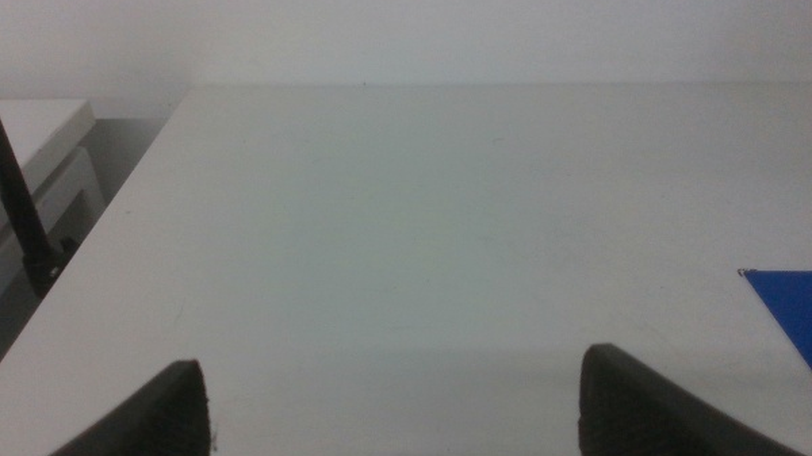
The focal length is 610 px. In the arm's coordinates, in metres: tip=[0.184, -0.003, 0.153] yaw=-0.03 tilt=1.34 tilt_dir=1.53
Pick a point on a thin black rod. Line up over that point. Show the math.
Thin black rod: pixel (2, 157)
Where the gripper would land: below the picture
Gap right in the picture ≈ -0.242 m
Gap up in the picture ≈ 0.278 m
Picture right, in the arm's axes = (cos(yaw), sin(yaw)) = (cos(-0.03), sin(-0.03)) = (1.000, -0.030)
Picture up, in the arm's axes = (-sin(yaw), cos(yaw)) = (0.030, 1.000)
Move = gap right × picture right + gap up × picture up = -0.242 × (1.000, -0.030) + 0.278 × (0.030, 1.000) = (-0.234, 0.285) m
New position = tip + move = (0.184, -0.003) + (-0.234, 0.285) = (-0.050, 0.282) m
Length of the move = √((-0.234)² + 0.285²) = 0.369 m
Already lined up (within 0.02 m)? 0.369 ≥ 0.02, so no
